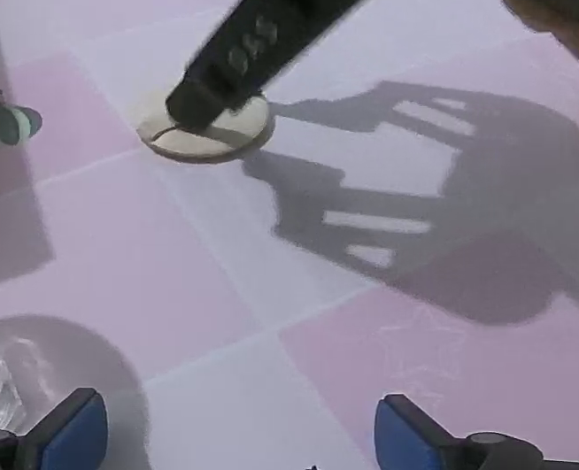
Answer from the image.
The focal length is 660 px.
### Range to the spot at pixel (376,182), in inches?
9.2 in

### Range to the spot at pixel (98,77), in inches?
11.1 in

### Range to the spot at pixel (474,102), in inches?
10.8 in

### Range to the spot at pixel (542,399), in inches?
6.7 in

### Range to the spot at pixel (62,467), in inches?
4.2 in

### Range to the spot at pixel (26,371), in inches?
6.7 in

